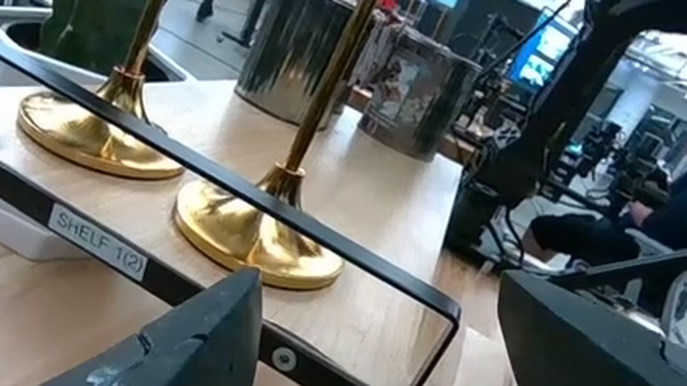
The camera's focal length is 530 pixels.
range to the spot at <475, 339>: 54.8 cm
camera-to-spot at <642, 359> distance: 6.9 cm
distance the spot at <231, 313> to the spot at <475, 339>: 50.9 cm
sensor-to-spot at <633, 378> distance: 6.6 cm
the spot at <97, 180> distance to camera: 18.7 cm
